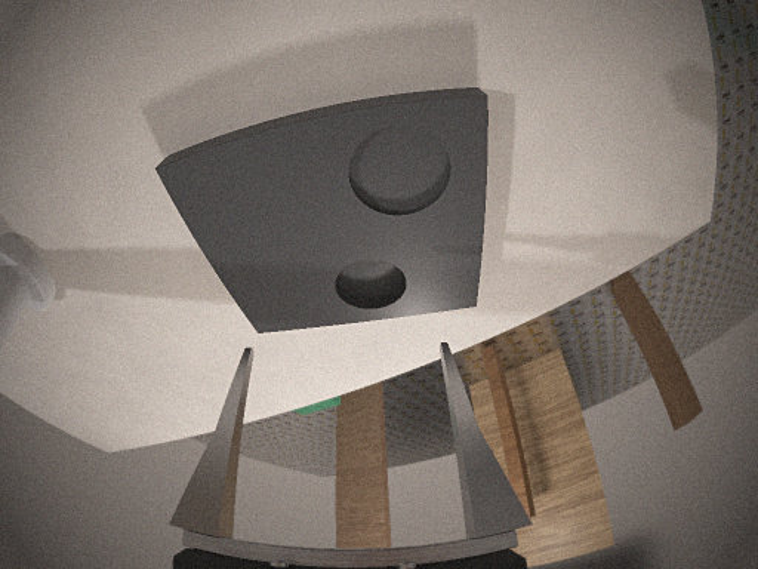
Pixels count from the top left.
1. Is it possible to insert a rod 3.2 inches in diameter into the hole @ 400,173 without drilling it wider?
nope
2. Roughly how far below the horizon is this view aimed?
roughly 43°
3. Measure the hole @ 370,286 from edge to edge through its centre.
roughly 1.7 inches
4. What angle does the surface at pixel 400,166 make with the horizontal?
roughly 0°
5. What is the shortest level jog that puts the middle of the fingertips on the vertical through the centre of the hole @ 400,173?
roughly 1.8 inches
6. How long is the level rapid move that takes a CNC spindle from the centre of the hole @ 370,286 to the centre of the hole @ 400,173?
roughly 3.0 inches
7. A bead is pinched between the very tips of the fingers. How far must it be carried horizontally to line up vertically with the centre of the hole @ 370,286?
roughly 1.5 inches
